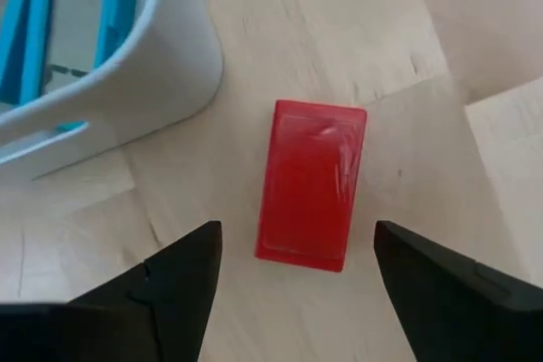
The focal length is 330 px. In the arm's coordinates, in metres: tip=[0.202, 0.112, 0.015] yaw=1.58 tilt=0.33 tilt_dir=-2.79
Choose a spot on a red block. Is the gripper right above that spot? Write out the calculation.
Red block: pixel (311, 184)
Spot straight below the gripper: (304, 230)
Gap right in the picture ≈ 0.003 m
Gap up in the picture ≈ 0.016 m
Picture right, in the arm's axes = (cos(yaw), sin(yaw)) = (cos(1.58), sin(1.58)) = (-0.009, 1.000)
Picture up, in the arm's axes = (-sin(yaw), cos(yaw)) = (-1.000, -0.009)
Move = gap right × picture right + gap up × picture up = 0.003 × (-0.009, 1.000) + 0.016 × (-1.000, -0.009) = (-0.016, 0.003) m
Goal = tip + move = (0.202, 0.112) + (-0.016, 0.003) = (0.186, 0.115) m
Distance to move = √((-0.016)² + 0.003²) = 0.016 m
Lined up (within 0.02 m)? 0.016 < 0.02, so yes
